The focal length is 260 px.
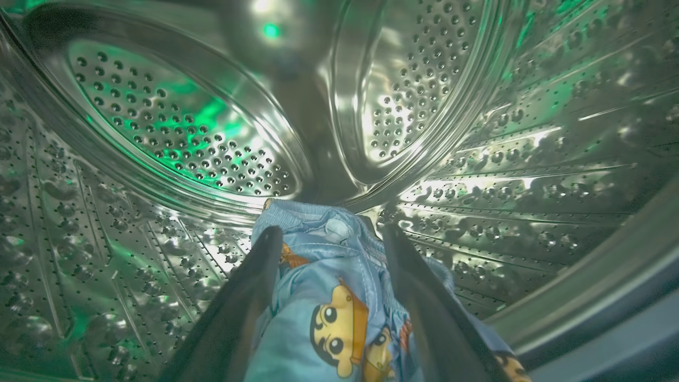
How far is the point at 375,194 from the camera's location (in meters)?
0.339

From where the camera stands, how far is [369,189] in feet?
1.104

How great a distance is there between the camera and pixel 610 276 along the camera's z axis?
108mm

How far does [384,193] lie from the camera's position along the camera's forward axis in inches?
13.29

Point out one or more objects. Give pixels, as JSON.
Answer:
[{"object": "clothes", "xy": [328, 313]}]
